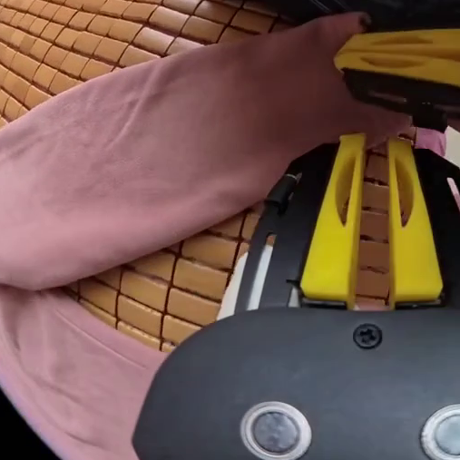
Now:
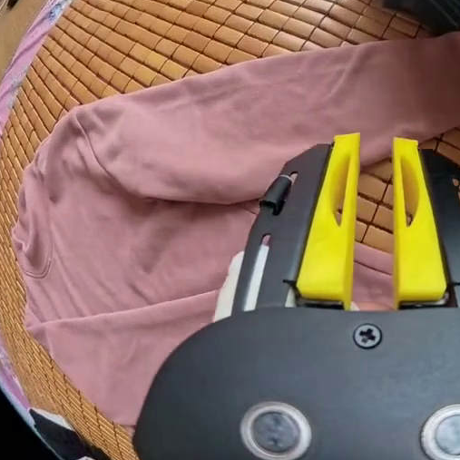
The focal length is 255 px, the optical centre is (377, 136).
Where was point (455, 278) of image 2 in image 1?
on the gripper
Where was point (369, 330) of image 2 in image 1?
on the gripper
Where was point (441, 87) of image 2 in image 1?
[307, 108]
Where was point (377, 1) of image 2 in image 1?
out of view
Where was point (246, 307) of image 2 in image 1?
on the gripper
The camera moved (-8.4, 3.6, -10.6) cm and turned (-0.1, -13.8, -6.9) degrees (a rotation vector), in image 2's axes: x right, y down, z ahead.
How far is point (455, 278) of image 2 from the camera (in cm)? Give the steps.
Match in image 1: it moves with the camera, so can't triangulate
Depth: about 6.2 cm
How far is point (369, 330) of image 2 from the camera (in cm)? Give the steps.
Match in image 1: it moves with the camera, so can't triangulate
Depth: about 4.8 cm
